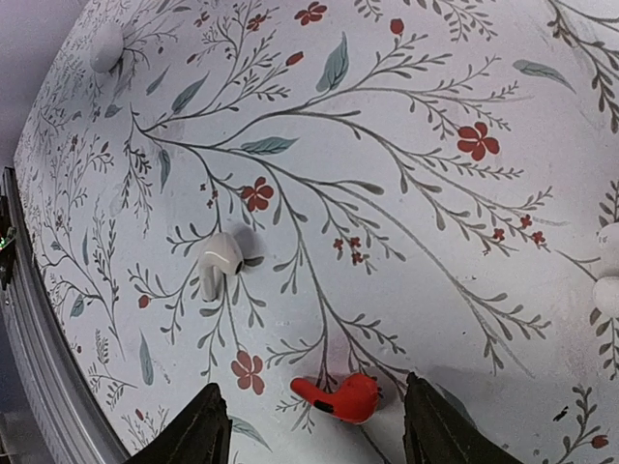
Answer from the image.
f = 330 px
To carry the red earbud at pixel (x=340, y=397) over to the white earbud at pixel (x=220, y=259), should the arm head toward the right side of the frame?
no
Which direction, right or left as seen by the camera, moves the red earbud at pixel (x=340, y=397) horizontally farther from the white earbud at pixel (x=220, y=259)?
right
